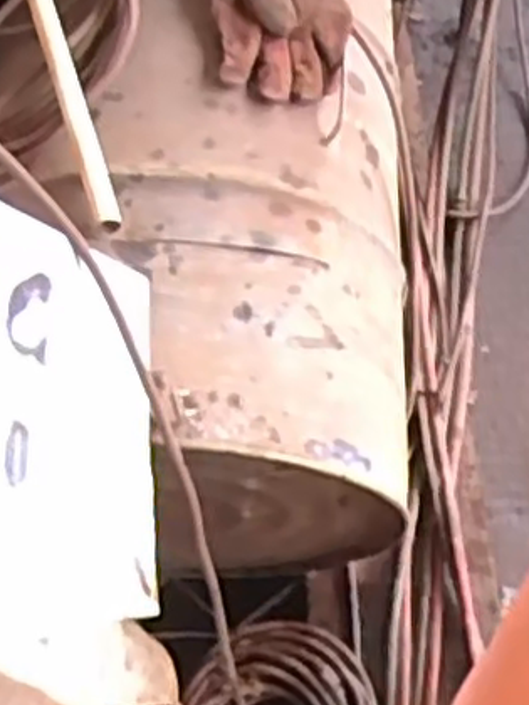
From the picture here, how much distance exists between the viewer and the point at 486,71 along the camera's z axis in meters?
1.657

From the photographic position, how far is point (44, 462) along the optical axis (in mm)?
782

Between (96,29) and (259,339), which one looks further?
(96,29)

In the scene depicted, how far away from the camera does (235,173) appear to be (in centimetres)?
105.7

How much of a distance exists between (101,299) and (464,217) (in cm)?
84.3

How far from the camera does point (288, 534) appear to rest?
4.030 ft

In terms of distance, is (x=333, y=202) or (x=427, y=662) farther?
(x=427, y=662)

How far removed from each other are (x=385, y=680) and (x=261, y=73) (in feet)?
2.366

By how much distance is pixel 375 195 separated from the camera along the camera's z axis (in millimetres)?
1161

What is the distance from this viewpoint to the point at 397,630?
1322 millimetres

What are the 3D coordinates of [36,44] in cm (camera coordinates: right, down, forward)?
(-24.1, -32.5, 111.8)

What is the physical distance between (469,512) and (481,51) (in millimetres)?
724

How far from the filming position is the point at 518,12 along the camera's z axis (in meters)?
1.720

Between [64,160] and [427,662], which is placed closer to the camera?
[64,160]

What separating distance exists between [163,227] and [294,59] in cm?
23.1

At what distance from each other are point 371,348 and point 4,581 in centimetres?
48.3

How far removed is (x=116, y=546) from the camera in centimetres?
87.6

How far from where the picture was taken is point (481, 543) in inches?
53.10

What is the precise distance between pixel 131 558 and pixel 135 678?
0.298 m

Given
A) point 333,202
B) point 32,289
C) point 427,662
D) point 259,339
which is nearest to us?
point 32,289

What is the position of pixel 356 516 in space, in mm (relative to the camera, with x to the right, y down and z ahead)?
(100, 176, 1174)

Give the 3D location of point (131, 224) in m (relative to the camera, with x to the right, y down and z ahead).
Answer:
(-0.127, -0.123, 1.023)

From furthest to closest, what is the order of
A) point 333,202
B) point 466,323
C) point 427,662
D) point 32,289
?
point 466,323 → point 427,662 → point 333,202 → point 32,289
